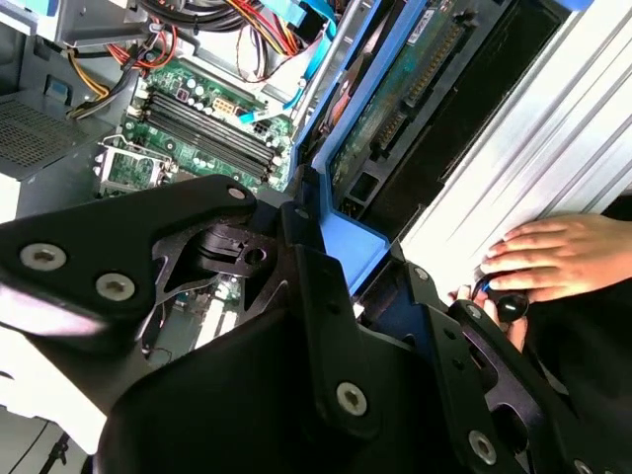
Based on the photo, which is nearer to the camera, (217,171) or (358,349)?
(358,349)

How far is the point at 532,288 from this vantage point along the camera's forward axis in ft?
1.485

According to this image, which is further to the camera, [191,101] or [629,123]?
[629,123]

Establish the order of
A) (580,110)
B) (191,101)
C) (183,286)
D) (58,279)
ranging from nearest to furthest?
(58,279)
(183,286)
(191,101)
(580,110)

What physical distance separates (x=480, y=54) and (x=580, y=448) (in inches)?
4.03

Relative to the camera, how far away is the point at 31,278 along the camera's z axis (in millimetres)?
60

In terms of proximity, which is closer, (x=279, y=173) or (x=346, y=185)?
(x=346, y=185)

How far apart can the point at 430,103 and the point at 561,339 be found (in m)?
0.591

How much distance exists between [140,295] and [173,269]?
0.035 metres

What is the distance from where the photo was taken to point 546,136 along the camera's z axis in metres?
0.410

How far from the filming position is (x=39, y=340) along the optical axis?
0.062m

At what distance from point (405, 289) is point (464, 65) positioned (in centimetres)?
6.8

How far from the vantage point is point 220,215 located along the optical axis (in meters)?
0.099

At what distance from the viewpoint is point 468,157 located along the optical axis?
1.393 ft

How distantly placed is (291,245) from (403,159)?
54 millimetres

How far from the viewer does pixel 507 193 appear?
1.452 feet

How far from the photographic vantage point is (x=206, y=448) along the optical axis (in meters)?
0.055

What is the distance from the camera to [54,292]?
0.197 feet

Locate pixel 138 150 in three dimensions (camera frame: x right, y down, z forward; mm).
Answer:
(-180, -86, 397)

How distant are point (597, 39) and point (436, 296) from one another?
1.285ft

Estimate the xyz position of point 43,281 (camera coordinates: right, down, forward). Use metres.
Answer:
(-0.042, 0.007, 0.061)

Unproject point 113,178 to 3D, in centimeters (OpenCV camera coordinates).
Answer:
(-21.6, -6.1, 41.7)

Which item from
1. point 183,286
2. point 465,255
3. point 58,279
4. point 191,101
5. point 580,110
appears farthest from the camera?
point 465,255
